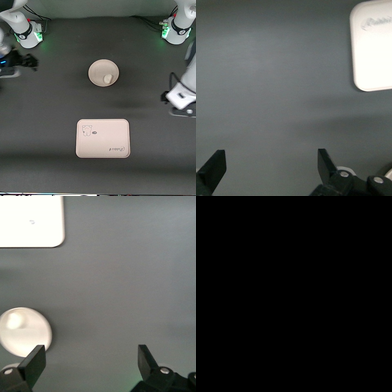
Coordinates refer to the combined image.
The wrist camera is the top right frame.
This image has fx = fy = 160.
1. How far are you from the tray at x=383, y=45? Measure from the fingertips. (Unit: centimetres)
41.0
